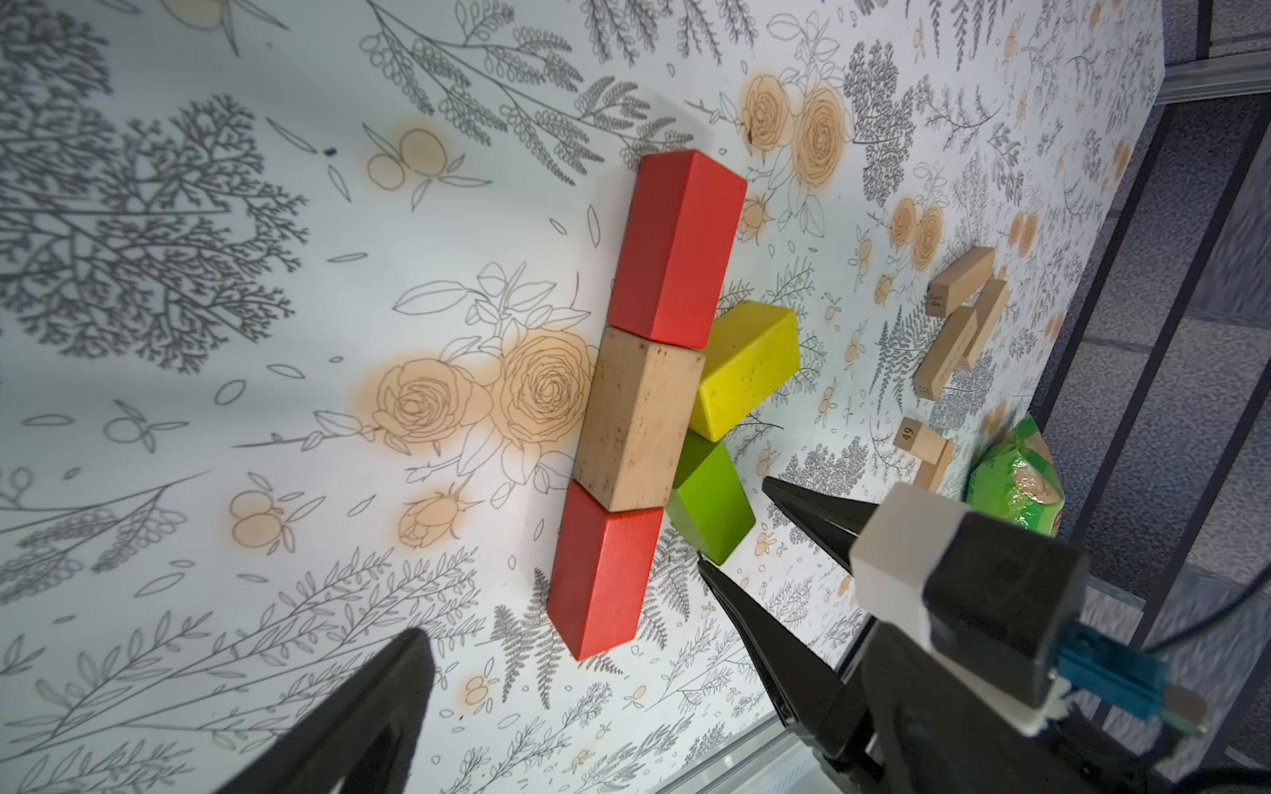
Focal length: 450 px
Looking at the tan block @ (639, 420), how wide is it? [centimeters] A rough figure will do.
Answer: Just about 4 centimeters.
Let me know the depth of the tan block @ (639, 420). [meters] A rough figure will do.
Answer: Estimated at 0.16 meters.
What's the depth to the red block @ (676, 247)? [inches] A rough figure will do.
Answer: 6 inches, roughly.
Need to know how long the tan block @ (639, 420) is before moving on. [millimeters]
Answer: 59 millimeters, roughly.
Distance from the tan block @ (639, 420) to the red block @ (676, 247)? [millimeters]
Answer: Around 56 millimeters, point to point.
